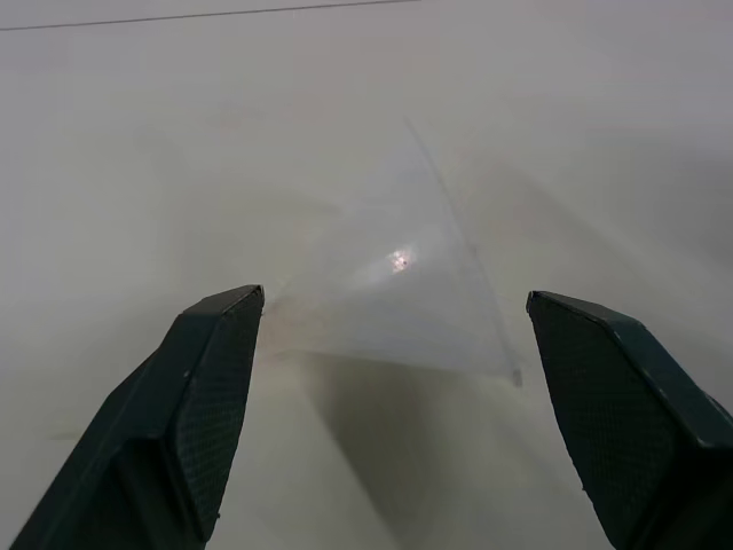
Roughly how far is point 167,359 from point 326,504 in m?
0.067

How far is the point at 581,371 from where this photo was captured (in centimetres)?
7.8

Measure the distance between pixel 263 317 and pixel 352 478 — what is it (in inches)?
2.10

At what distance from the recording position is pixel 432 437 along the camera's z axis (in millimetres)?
121

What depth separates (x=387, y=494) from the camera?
113 mm

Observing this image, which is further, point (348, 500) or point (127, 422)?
point (348, 500)

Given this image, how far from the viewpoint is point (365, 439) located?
123 millimetres

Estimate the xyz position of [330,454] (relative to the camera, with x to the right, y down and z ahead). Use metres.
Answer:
(-0.009, 0.048, 0.120)

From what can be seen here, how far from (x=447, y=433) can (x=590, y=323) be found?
59mm

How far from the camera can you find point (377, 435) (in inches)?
4.84

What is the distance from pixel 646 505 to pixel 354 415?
78mm

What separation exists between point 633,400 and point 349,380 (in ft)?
0.265

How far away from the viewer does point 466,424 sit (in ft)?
0.398

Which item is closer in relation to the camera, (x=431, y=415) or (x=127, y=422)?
(x=127, y=422)

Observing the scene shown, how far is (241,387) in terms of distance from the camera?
0.083m

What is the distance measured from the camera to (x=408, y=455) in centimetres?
11.9

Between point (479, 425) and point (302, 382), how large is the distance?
51 mm

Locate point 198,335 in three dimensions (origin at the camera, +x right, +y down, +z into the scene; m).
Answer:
(-0.026, 0.009, 0.069)

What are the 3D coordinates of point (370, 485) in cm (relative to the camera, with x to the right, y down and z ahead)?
(0.1, 5.4, 11.5)

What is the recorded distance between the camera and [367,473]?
11.7 cm
